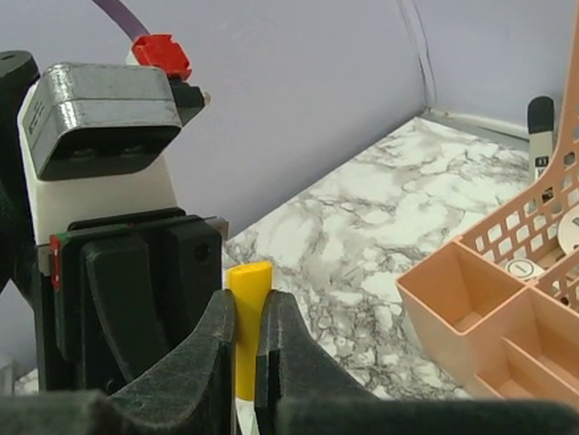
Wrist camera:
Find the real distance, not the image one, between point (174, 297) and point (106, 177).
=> 0.053 m
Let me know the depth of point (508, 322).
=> 0.372 m
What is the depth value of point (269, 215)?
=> 0.769 m
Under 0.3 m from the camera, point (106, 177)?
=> yep
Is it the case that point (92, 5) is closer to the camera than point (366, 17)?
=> yep
